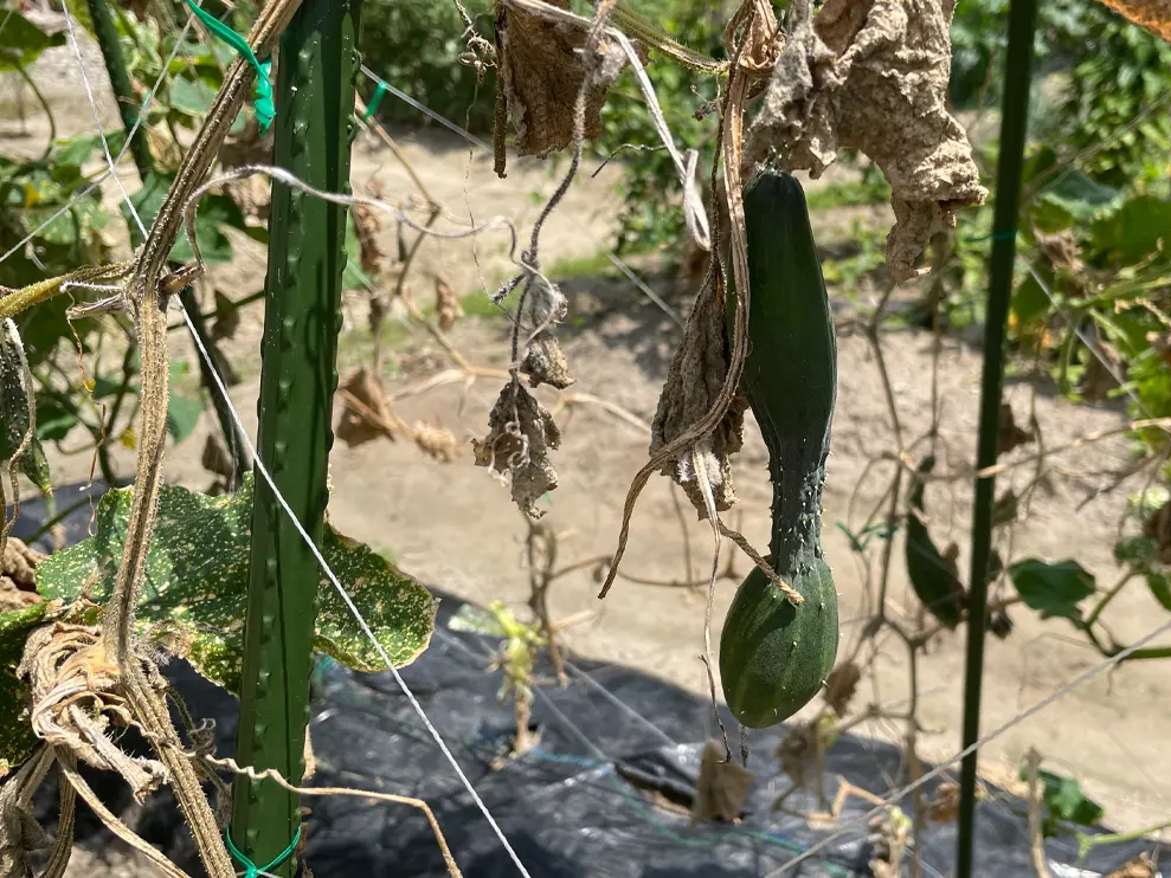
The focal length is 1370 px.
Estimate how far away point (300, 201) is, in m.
0.410
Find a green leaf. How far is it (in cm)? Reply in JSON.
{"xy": [220, 585], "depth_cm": 55.3}
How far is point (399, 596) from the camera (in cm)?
54.1
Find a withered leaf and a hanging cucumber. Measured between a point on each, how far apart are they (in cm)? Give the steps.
Withered leaf: at (696, 401), depth ~ 41.8 cm
Hanging cucumber: at (797, 465), depth ~ 48.0 cm
Gap across the image ~ 4.0 cm
Depth gap = 48.0 - 41.8 = 6.2 cm
Distance = sqrt(gap across the image**2 + depth gap**2) = sqrt(4.0**2 + 6.2**2) = 7.4 cm
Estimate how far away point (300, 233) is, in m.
0.411
